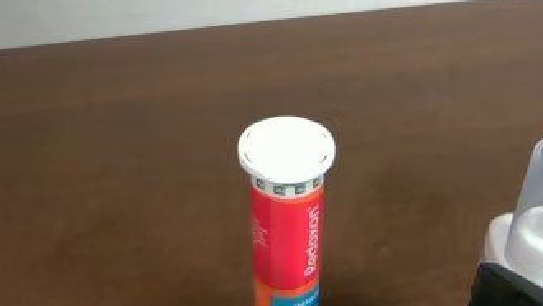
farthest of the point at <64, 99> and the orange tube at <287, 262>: The point at <64, 99>.
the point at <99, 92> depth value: 500 millimetres.
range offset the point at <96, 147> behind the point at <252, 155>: 241 millimetres.
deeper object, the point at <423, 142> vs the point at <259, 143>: The point at <423, 142>.
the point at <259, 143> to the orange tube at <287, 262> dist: 48 millimetres.
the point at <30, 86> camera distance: 513 millimetres.
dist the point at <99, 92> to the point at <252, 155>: 356 millimetres.
